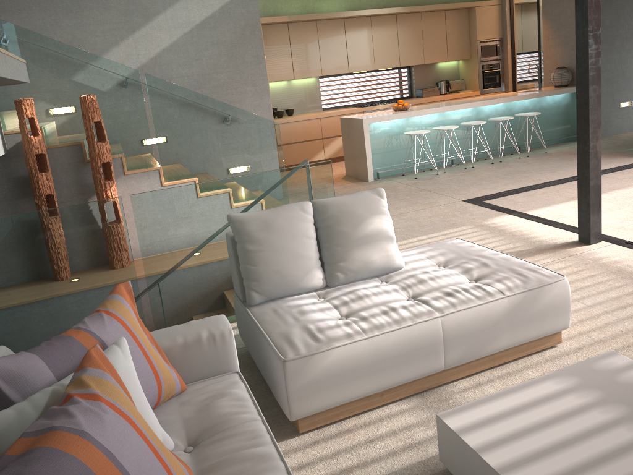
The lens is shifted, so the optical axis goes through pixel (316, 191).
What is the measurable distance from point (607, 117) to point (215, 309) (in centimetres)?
812

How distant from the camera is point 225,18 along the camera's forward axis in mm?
6703

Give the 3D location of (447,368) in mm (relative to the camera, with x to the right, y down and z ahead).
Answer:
(634, 852, 2636)

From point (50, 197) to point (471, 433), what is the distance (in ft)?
13.9

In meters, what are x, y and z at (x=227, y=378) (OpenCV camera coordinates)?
(-0.36, 0.76, 2.22)

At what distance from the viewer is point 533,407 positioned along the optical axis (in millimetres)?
2060

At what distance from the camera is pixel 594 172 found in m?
4.24

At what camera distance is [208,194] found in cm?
348

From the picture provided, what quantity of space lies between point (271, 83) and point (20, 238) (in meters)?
7.03

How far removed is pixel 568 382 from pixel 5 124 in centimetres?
484

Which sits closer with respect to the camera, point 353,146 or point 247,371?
point 247,371

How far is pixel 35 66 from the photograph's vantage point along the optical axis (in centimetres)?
489

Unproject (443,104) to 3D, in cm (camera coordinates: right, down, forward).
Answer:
(194, -133, 836)

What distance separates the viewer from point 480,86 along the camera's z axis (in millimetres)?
10606

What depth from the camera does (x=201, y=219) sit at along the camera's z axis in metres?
3.49

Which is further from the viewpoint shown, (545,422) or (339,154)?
(339,154)

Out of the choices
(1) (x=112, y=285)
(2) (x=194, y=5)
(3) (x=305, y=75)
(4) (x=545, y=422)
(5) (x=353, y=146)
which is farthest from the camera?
(3) (x=305, y=75)

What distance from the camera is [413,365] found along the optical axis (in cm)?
255

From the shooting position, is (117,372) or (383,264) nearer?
(117,372)

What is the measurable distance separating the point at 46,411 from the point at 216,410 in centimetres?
65

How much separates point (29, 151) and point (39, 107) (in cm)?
48

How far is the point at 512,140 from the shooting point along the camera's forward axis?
8759 mm

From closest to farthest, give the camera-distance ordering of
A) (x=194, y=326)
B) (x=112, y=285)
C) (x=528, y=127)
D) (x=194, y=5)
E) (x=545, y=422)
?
1. (x=545, y=422)
2. (x=194, y=326)
3. (x=112, y=285)
4. (x=194, y=5)
5. (x=528, y=127)
